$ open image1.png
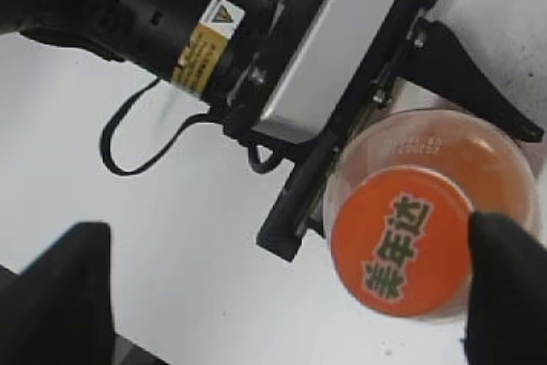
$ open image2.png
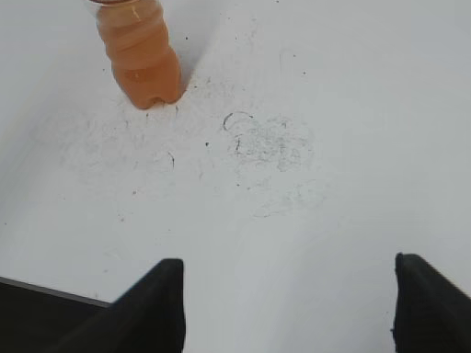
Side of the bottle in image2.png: left.
